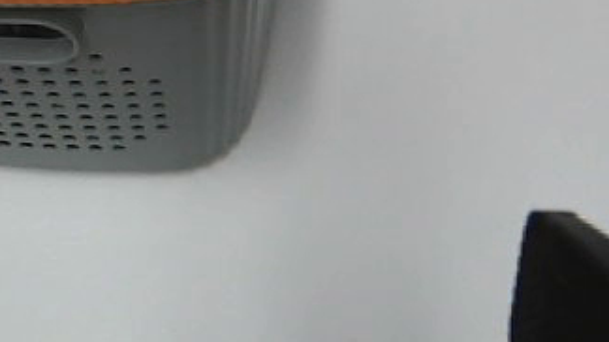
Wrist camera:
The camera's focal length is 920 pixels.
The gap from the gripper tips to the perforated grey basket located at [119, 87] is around 24 centimetres.
